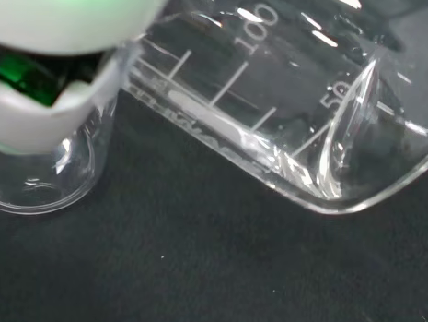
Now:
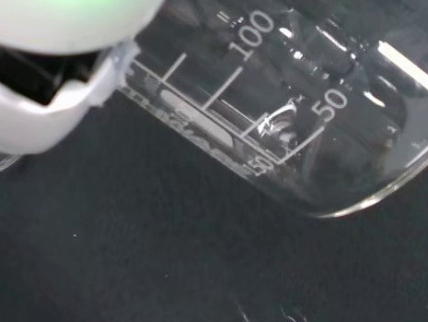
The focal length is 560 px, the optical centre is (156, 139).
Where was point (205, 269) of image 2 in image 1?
[318, 281]
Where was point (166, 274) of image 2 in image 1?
[271, 290]
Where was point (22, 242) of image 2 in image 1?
[106, 268]
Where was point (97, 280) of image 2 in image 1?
[192, 301]
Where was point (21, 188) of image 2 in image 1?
[99, 213]
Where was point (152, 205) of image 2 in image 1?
[243, 216]
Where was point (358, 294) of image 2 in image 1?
out of view
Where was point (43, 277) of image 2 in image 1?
[132, 303]
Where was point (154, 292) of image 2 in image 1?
[260, 310]
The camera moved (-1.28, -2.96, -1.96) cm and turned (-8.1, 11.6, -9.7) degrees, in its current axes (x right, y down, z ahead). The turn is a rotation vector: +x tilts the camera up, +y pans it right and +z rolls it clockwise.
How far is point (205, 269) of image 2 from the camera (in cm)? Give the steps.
Match in image 1: (318, 281)
Lens distortion: small
Without the rotation = (318, 281) rotated by (8.1, -11.6, 9.7) degrees = (180, 210)
Shift in y = 210 - 269 = -59 px
Pixels from centre = 210 - 139 = 71 px
Depth = (focal length * move down - pixels from centre * move ahead) / shift = (560 * (-2.96) - 71 * (-1.96)) / (-59) = (-1657.6 - (-139.16)) / (-59) = -1518.44 / (-59) = 25.7 cm
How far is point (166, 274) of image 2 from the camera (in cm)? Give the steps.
Match in image 1: (271, 290)
Lens distortion: small
Without the rotation = (271, 290) rotated by (8.1, -11.6, 9.7) degrees = (136, 213)
Shift in y = 213 - 274 = -61 px
Pixels from centre = 213 - 139 = 74 px
Depth = (focal length * move down - pixels from centre * move ahead) / shift = (560 * (-2.96) - 74 * (-1.96)) / (-61) = (-1657.6 - (-145.04)) / (-61) = -1512.56 / (-61) = 24.8 cm
